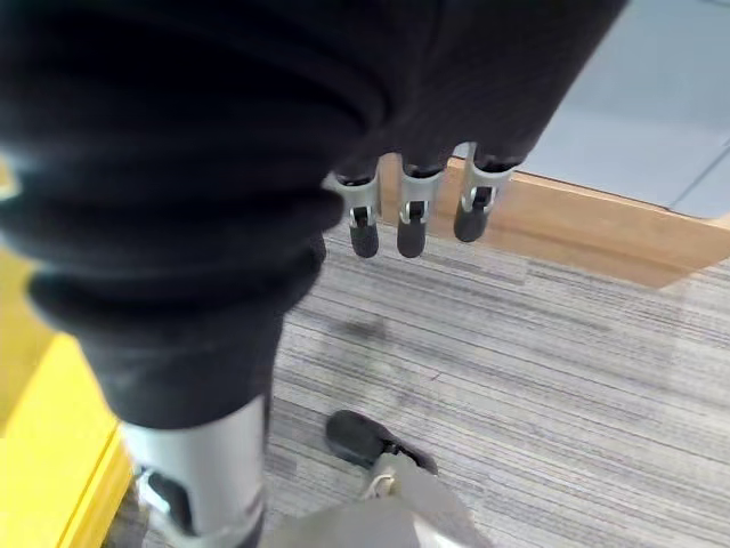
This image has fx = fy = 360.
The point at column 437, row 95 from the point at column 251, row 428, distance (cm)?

They're about 9.3 cm apart.

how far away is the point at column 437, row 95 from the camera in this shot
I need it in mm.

I'd say 80 mm.

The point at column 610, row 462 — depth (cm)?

The camera is 55.5 cm from the point at column 610, row 462.

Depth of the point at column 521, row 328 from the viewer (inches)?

That's 24.8 in.

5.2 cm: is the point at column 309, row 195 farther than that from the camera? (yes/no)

yes

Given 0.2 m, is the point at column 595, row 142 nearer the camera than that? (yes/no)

no

